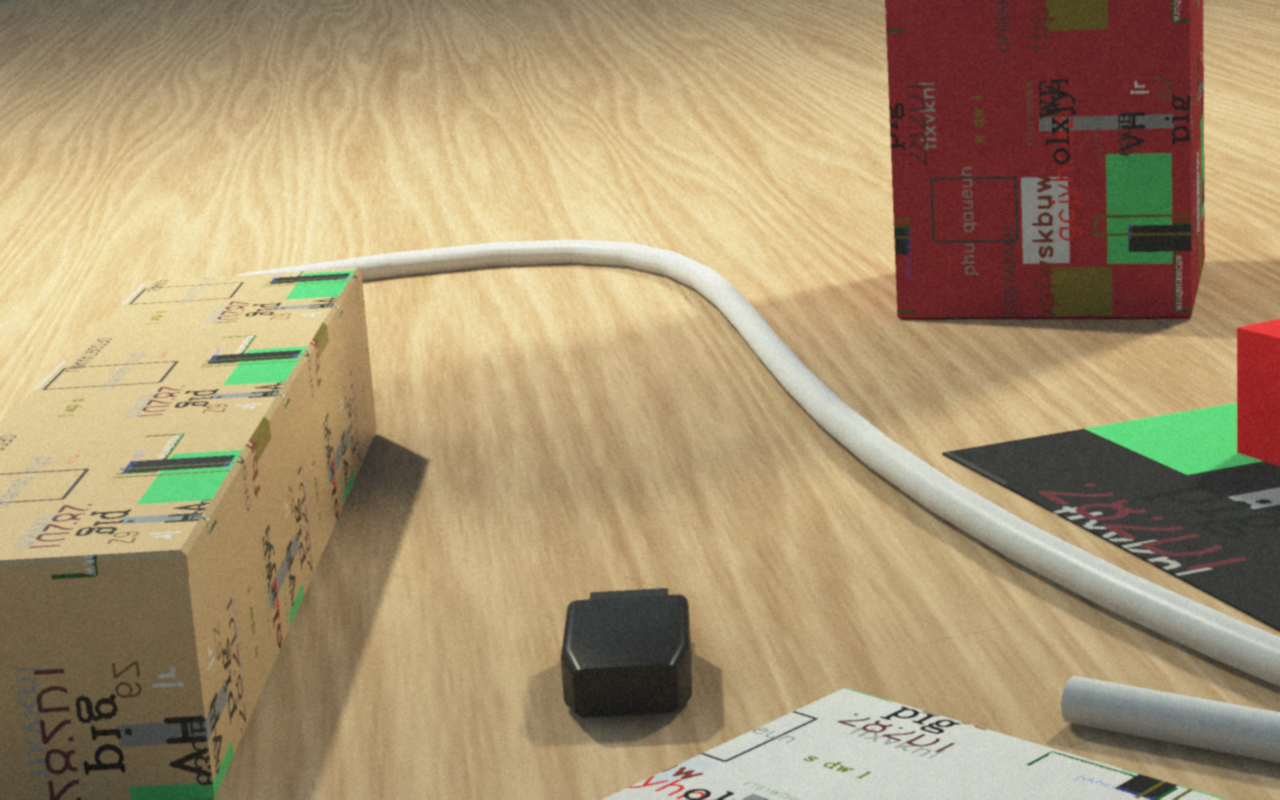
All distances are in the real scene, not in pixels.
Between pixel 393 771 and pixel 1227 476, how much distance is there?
18.2cm

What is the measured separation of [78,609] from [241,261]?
403 millimetres

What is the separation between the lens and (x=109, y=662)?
323mm

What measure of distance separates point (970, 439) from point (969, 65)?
0.399 ft

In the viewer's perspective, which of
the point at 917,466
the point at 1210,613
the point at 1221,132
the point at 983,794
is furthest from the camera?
the point at 1221,132

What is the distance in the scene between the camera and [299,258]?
71.4cm

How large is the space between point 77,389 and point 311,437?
0.138ft

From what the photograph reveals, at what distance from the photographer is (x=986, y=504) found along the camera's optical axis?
1.358 ft

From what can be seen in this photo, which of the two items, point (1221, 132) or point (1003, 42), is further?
point (1221, 132)

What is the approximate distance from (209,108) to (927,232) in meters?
0.578

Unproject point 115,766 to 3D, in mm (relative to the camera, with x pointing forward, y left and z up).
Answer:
(327, 72, -50)

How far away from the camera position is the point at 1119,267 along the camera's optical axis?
565 millimetres

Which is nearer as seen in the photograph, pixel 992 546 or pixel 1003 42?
pixel 992 546

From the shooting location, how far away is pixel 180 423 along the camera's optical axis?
0.385 metres

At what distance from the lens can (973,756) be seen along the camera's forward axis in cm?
30.4

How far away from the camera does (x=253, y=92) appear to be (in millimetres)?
1130

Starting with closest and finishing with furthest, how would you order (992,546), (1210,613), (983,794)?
1. (983,794)
2. (1210,613)
3. (992,546)

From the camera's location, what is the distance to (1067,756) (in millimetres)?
303

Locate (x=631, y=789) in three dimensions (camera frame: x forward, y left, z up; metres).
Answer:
(0.301, 0.001, -0.049)

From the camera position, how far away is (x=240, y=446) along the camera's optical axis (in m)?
0.369

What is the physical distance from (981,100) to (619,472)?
151mm

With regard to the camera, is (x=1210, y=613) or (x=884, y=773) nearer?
(x=884, y=773)

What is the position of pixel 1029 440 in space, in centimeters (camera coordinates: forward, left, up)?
(47.3, -7.7, -0.8)
